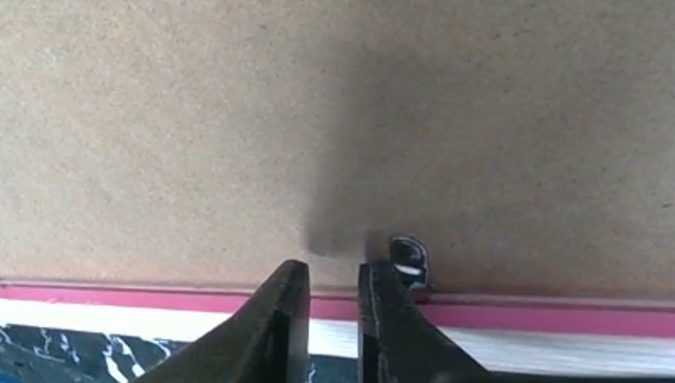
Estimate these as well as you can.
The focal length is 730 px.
Quick check: how far is pixel x=120, y=277 from pixel x=252, y=220 in meters? Tell me briefly.
About 0.070 m.

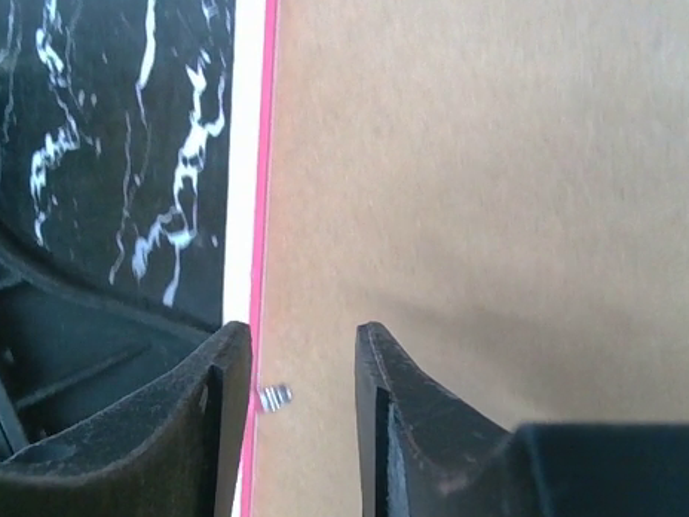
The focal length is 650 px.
Quick check: how far is pixel x=575, y=382 from pixel x=418, y=254 in meters? Tell me briefly.
About 0.060 m.

